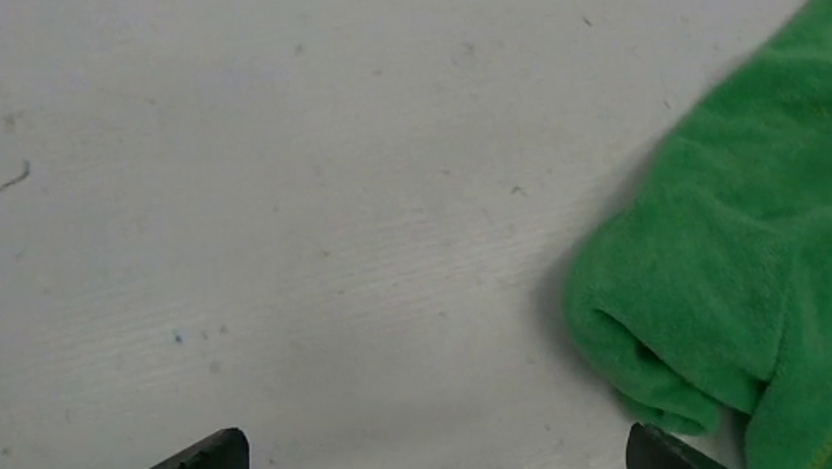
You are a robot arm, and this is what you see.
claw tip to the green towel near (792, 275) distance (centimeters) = 18.3
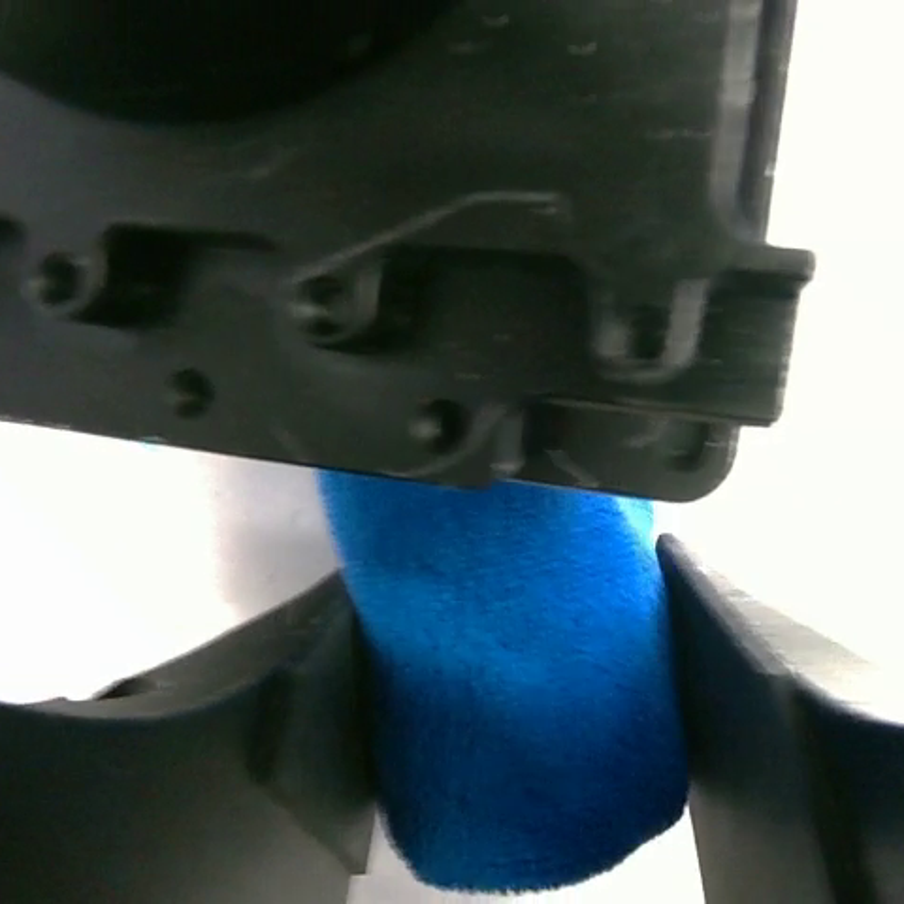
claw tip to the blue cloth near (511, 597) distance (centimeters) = 4.7
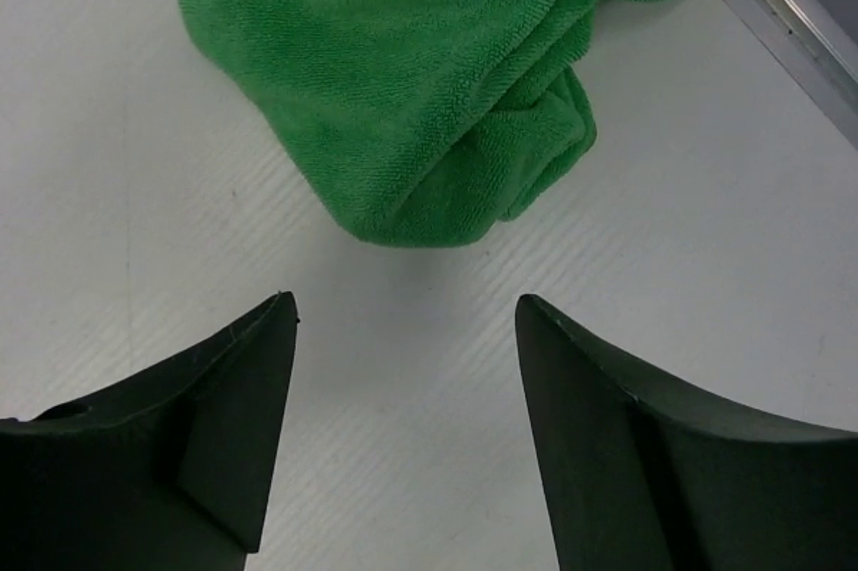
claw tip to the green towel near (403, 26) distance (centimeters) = 8.5
